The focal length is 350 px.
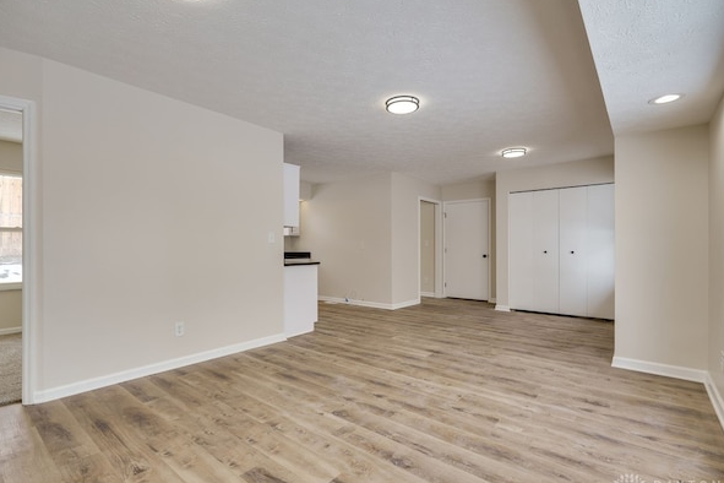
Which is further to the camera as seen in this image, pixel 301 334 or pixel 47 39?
pixel 301 334

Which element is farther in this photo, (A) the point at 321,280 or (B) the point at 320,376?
(A) the point at 321,280

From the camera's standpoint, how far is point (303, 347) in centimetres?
384

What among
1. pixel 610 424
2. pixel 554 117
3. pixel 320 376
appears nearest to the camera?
pixel 610 424

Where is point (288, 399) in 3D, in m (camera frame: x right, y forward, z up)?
(-0.53, 2.53, -1.14)

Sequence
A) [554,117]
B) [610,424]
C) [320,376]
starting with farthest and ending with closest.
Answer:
1. [554,117]
2. [320,376]
3. [610,424]

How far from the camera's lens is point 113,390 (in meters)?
2.64

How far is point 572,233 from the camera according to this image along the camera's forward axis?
560 centimetres

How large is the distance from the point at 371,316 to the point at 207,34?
14.1 feet

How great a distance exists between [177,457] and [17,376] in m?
2.25

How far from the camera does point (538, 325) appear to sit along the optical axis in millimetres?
4995

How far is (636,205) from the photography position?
3.21m

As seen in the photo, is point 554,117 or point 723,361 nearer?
point 723,361

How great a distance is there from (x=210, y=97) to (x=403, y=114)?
1.81m

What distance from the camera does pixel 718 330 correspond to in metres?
2.53

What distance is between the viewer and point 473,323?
5114 mm

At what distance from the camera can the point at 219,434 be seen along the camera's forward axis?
6.73 ft

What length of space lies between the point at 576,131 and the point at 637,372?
2555 millimetres

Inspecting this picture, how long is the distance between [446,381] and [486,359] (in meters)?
0.78

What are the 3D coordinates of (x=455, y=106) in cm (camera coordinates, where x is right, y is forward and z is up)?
(86, 330, 126)

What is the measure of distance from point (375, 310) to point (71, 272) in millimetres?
4320

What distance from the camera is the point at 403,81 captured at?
9.19 feet

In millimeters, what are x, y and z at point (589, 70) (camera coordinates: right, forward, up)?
(1656, 2607, 1242)
